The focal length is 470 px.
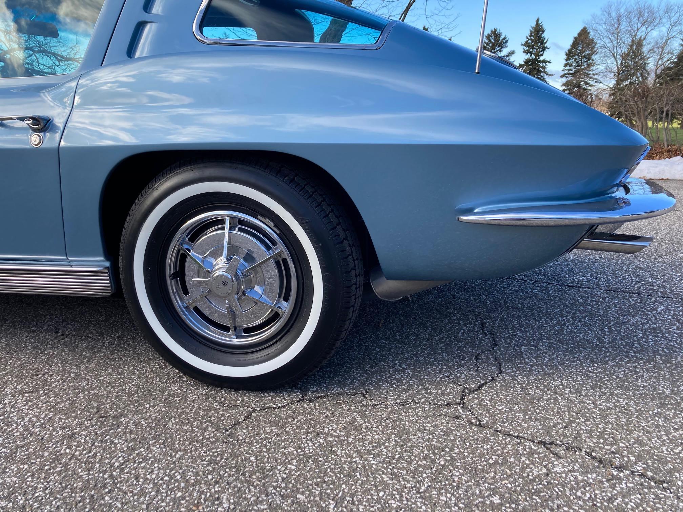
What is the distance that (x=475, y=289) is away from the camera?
108 inches

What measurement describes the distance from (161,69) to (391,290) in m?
1.09

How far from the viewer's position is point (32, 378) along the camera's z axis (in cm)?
179

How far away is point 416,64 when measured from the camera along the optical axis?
58.6 inches

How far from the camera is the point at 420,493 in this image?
125cm

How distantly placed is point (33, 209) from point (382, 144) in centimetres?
126

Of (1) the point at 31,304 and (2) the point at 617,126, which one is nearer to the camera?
(2) the point at 617,126

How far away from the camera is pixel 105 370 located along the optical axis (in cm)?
184

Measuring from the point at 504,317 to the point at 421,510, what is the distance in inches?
52.7

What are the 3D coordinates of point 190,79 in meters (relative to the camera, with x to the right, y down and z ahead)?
(-0.49, -0.58, 1.53)

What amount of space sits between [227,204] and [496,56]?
1.28 m

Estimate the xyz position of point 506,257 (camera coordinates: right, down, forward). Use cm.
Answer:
(54, 1, 154)

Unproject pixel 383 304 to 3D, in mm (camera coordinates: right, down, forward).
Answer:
(226, 263, 2512)

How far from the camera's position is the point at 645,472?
4.33 feet

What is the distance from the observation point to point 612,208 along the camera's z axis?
152 cm

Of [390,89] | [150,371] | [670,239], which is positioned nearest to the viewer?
[390,89]

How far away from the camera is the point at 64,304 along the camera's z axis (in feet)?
8.11

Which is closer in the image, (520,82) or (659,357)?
(520,82)

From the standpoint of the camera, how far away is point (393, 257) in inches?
61.5

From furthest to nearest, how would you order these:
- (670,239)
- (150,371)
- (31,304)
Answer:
(670,239), (31,304), (150,371)

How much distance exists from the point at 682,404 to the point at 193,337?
5.76ft

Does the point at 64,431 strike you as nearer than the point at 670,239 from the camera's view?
Yes

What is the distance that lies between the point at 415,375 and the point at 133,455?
101cm
